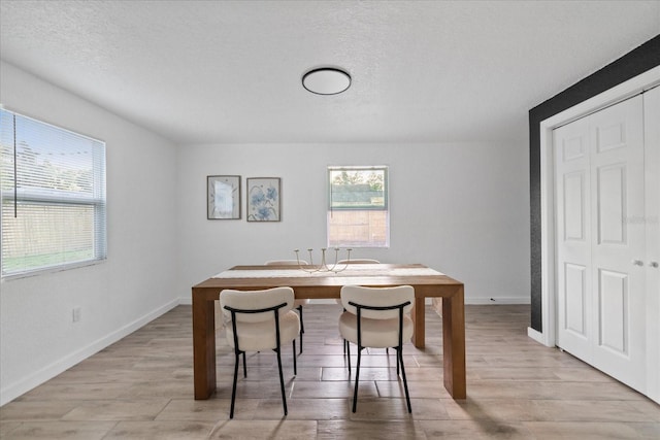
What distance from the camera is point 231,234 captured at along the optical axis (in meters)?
4.83

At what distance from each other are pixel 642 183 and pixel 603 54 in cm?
100

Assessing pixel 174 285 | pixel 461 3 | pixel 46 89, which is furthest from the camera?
pixel 174 285

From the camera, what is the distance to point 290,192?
4801 mm

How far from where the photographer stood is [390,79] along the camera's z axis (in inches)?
103

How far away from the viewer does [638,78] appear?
2.19 m

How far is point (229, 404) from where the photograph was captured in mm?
2209

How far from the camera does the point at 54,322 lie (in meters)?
2.64

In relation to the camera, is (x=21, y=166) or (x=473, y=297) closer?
(x=21, y=166)

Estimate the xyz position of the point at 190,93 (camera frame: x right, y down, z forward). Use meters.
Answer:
(-1.29, -1.17, 2.84)

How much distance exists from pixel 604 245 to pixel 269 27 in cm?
307

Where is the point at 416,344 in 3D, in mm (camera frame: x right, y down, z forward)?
(889, 1288, 3176)

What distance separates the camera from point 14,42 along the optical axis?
2.01 metres

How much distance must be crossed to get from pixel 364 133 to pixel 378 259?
191 centimetres

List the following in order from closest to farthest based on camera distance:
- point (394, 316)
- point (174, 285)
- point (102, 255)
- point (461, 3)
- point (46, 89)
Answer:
point (461, 3) < point (394, 316) < point (46, 89) < point (102, 255) < point (174, 285)

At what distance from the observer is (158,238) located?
4301 mm

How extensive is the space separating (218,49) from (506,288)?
16.1ft

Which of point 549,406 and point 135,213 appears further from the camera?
point 135,213

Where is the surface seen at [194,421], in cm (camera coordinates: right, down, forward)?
(-89, 133, 202)

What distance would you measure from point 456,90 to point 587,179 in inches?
54.9

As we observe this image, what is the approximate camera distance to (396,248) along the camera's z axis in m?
4.78

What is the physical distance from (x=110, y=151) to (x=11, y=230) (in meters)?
1.34

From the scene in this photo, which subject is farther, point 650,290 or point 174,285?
point 174,285
